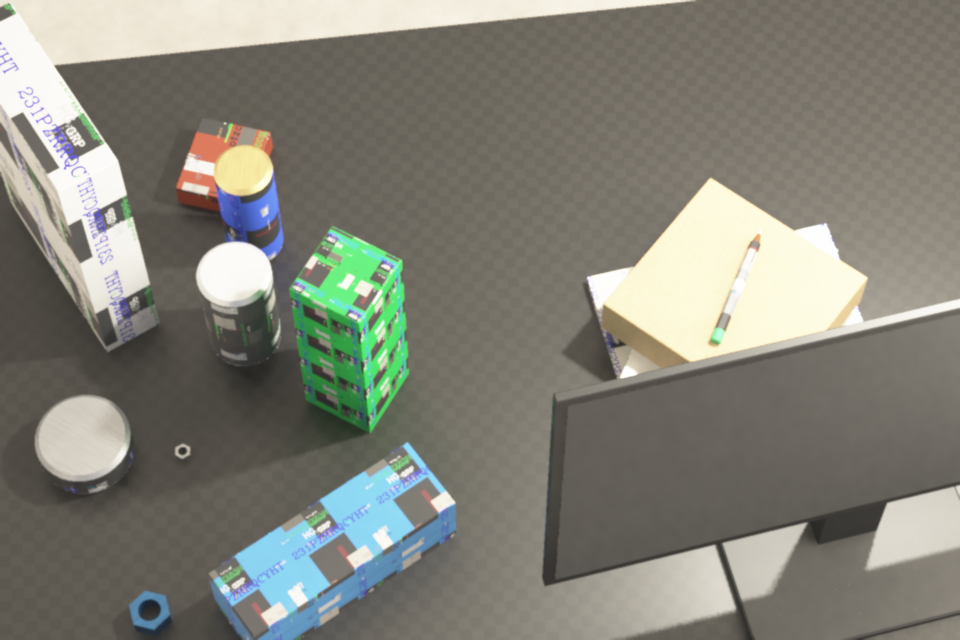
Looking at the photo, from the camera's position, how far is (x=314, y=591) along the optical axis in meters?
1.973

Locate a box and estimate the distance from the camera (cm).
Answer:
[335, 550], 199.0 cm

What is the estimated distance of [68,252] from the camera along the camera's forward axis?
204.4 cm

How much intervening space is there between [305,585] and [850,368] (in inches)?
20.77

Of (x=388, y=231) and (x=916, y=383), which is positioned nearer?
(x=916, y=383)

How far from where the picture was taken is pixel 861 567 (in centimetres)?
204.8

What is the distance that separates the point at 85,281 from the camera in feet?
6.697

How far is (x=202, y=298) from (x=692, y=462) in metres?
0.507

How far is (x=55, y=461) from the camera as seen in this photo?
2.069 metres

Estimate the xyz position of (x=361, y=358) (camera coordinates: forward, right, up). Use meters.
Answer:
(1.990, -0.101, -0.033)

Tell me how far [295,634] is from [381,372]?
0.791ft

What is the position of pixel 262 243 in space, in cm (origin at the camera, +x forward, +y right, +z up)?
(216.8, -20.2, 7.1)

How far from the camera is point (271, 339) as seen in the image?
6.993ft

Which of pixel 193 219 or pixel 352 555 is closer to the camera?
pixel 352 555

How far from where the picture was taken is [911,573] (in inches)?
80.50

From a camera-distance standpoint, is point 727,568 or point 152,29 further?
point 152,29

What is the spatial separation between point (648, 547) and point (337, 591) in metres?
0.273

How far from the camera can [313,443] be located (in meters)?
2.116
